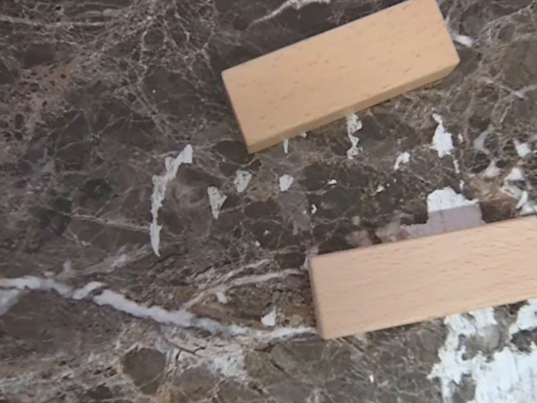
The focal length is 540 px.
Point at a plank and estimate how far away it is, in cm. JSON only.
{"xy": [387, 54], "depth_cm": 20.9}
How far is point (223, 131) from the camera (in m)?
0.217
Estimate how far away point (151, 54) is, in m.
0.218
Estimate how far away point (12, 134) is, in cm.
21.2
